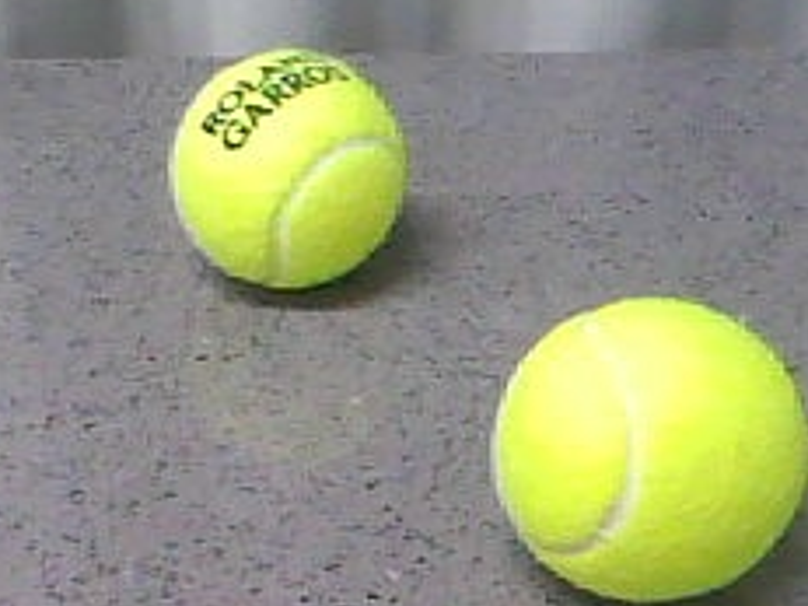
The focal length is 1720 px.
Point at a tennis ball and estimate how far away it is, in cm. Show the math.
Position in the image: (648, 443)
Edges: (652, 299), (652, 600)
Apparent span = 600 - 299 = 301 px
Real span ≈ 6.4 cm
Depth = focal length · real span / apparent span = 1720 · 6.4 / 301 = 36.6 cm
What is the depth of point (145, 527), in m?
0.421
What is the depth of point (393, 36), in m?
0.674
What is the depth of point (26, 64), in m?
0.656
